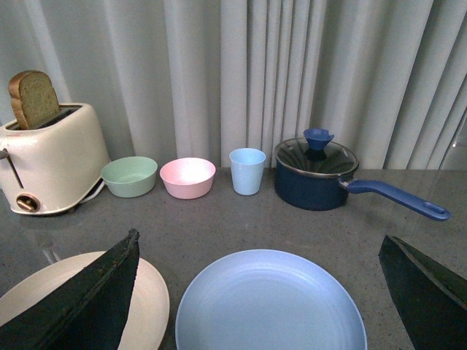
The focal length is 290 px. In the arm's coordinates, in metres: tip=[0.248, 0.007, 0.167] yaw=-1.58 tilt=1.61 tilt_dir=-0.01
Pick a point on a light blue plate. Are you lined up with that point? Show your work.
Light blue plate: at (270, 302)
Where the gripper would land if lowered straight down: below the picture
Gap right in the picture ≈ 0.034 m
Gap up in the picture ≈ 0.188 m
Picture right, in the arm's axes = (cos(yaw), sin(yaw)) = (cos(-1.58), sin(-1.58)) = (-0.009, -1.000)
Picture up, in the arm's axes = (-sin(yaw), cos(yaw)) = (1.000, -0.009)
Move = gap right × picture right + gap up × picture up = 0.034 × (-0.009, -1.000) + 0.188 × (1.000, -0.009) = (0.188, -0.036) m
Goal = tip + move = (0.248, 0.007) + (0.188, -0.036) = (0.436, -0.029) m
Distance to move = √(0.188² + (-0.036)²) = 0.191 m
Lined up (within 0.02 m)? 0.191 ≥ 0.02, so no
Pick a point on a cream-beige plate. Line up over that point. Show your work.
Cream-beige plate: at (149, 292)
Where the gripper would land if lowered straight down: below the picture
Gap right in the picture ≈ -0.125 m
Gap up in the picture ≈ 0.190 m
Picture right, in the arm's axes = (cos(yaw), sin(yaw)) = (cos(-1.58), sin(-1.58)) = (-0.009, -1.000)
Picture up, in the arm's axes = (-sin(yaw), cos(yaw)) = (1.000, -0.009)
Move = gap right × picture right + gap up × picture up = -0.125 × (-0.009, -1.000) + 0.190 × (1.000, -0.009) = (0.191, 0.123) m
Goal = tip + move = (0.248, 0.007) + (0.191, 0.123) = (0.439, 0.130) m
Distance to move = √(0.191² + 0.123²) = 0.227 m
Lined up already (within 0.02 m)? 0.227 ≥ 0.02, so no
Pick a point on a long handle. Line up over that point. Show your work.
Long handle: at (398, 199)
Where the gripper would land if lowered straight down: below the picture
Gap right in the picture ≈ 0.248 m
Gap up in the picture ≈ 0.312 m
Picture right, in the arm's axes = (cos(yaw), sin(yaw)) = (cos(-1.58), sin(-1.58)) = (-0.009, -1.000)
Picture up, in the arm's axes = (-sin(yaw), cos(yaw)) = (1.000, -0.009)
Move = gap right × picture right + gap up × picture up = 0.248 × (-0.009, -1.000) + 0.312 × (1.000, -0.009) = (0.310, -0.251) m
Goal = tip + move = (0.248, 0.007) + (0.310, -0.251) = (0.558, -0.244) m
Distance to move = √(0.310² + (-0.251)²) = 0.399 m
Lined up already (within 0.02 m)? 0.399 ≥ 0.02, so no
